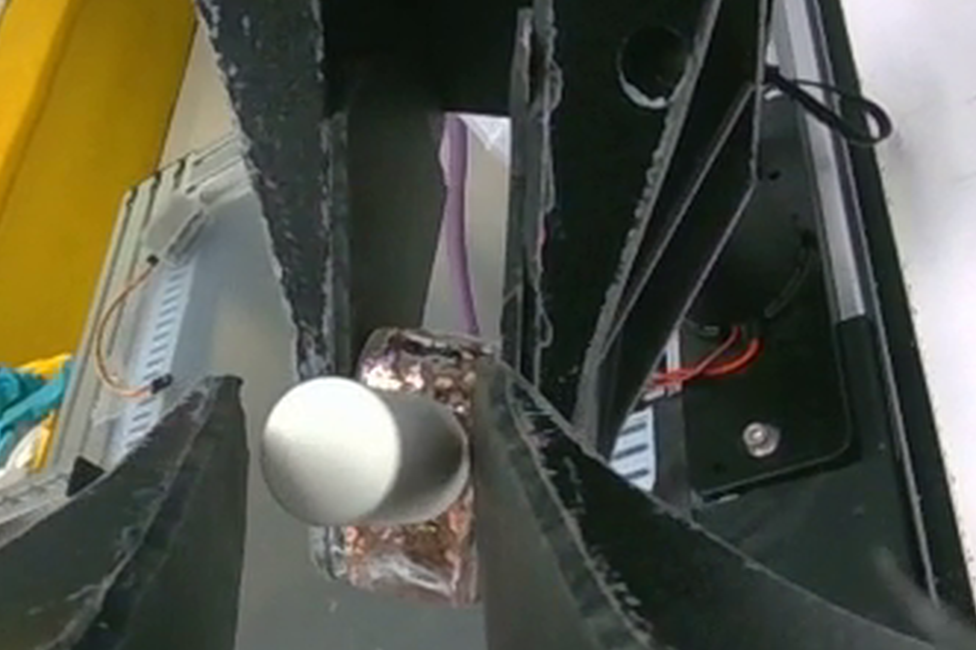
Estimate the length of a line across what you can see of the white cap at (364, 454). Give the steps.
Real size: about 1.4 cm
Edges: (364, 386), (364, 522)
Apparent size = 522 - 386 = 136 px
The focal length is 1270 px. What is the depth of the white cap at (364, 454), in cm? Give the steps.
Distance from the camera = focal length * real size / apparent size = 1270 * 1.4 / 136 = 13.1 cm
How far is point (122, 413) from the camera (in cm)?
85.4
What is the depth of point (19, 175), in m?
2.536
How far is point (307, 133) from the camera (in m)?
0.160
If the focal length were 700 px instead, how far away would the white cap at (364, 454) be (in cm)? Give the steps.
Distance from the camera = focal length * real size / apparent size = 700 * 1.4 / 136 = 7.2 cm
